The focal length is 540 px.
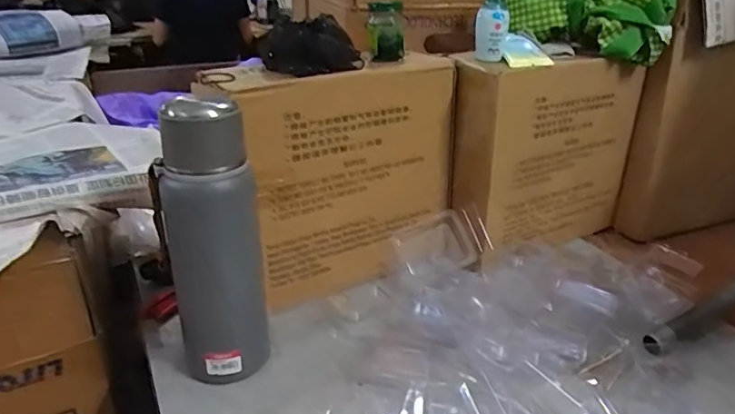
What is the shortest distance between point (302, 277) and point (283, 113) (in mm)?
205

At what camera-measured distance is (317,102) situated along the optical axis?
0.576 m

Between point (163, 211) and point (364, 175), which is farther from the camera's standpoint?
point (364, 175)

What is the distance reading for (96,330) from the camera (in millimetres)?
637

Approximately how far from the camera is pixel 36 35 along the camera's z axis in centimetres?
140.2

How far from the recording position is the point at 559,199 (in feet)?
2.458

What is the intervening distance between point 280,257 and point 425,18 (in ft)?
1.502

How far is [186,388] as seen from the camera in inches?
21.84

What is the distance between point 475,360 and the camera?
55.2 cm

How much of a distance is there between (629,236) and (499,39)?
426 millimetres

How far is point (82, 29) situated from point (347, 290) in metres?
1.170

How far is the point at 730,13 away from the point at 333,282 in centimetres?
63.2

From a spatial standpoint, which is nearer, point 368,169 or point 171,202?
point 171,202

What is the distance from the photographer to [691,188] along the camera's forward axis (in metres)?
0.840

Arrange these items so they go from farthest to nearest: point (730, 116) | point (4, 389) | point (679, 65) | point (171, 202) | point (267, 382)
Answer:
point (730, 116) → point (679, 65) → point (4, 389) → point (267, 382) → point (171, 202)

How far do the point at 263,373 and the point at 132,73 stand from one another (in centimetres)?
121.6

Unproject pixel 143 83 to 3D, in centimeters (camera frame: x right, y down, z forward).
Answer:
(-62.3, -34.7, 153.5)

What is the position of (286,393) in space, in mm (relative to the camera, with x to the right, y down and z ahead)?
(-78, 182, 542)

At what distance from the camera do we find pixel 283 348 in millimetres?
606

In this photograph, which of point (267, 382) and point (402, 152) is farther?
point (402, 152)

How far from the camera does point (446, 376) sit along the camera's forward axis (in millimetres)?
541

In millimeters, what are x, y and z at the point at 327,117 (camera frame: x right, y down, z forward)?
(-43, -98, 591)

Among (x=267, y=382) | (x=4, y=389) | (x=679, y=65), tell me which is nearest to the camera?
(x=267, y=382)
